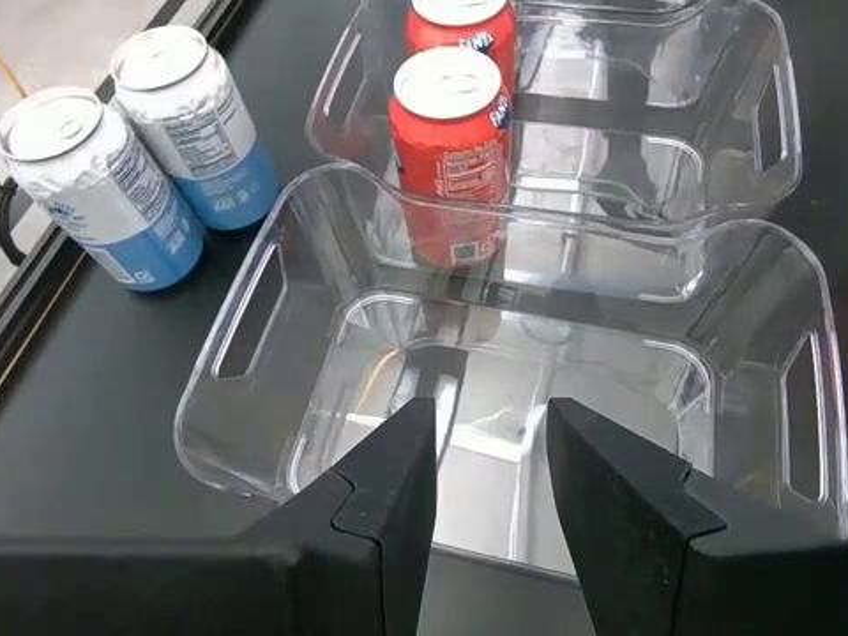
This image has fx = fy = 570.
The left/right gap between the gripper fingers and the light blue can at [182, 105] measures 158 millimetres left.
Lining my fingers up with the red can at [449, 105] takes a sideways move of 10 millimetres left.
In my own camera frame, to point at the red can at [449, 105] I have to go up.
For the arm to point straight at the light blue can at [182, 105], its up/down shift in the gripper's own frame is 62 millimetres up.
